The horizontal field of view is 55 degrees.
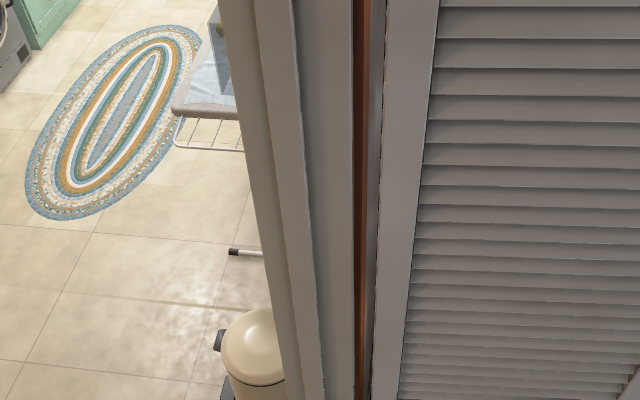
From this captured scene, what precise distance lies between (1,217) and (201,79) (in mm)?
1419

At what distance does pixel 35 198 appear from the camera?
2.749 metres

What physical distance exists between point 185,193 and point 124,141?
0.510 metres

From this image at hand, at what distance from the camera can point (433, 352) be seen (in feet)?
3.208

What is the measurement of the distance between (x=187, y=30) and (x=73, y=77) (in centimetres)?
72.1

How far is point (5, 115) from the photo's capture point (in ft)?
10.430

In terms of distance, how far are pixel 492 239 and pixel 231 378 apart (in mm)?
1210

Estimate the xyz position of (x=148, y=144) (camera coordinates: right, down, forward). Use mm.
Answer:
(-830, -269, 2971)

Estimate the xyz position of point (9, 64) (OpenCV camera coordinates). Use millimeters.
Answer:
(-1696, -740, 3352)

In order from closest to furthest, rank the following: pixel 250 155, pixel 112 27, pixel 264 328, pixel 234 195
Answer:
pixel 250 155 → pixel 264 328 → pixel 234 195 → pixel 112 27

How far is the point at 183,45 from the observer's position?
356.4 cm

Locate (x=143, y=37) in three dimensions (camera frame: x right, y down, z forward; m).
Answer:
(-1.047, -0.964, 3.640)

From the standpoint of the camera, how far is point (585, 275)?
0.818 m

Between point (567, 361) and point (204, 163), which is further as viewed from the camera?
point (204, 163)

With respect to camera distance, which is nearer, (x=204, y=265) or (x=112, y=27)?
(x=204, y=265)

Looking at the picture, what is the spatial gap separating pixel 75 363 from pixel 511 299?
70.54 inches

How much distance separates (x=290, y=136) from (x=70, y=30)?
354.8 cm

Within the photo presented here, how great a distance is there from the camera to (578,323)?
0.890m

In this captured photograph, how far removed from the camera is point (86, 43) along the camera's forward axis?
3.625 metres

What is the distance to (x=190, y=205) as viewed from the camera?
8.791ft

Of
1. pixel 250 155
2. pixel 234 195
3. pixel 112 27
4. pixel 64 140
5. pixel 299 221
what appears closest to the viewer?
pixel 250 155

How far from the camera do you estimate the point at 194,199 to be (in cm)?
270.4

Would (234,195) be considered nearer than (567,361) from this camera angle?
No
